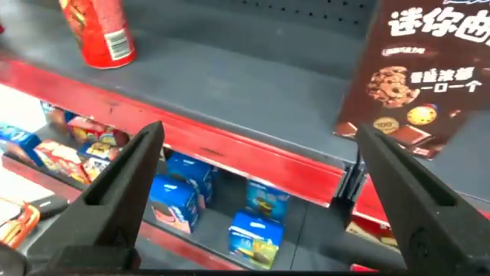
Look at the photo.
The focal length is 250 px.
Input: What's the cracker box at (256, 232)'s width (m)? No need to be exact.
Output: 0.10m
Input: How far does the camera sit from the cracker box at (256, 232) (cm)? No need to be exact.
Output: 47cm
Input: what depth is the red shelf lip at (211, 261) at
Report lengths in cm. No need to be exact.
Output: 57cm
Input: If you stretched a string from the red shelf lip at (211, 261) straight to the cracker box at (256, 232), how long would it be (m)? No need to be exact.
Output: 0.18m
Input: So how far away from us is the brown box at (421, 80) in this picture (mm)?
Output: 181mm
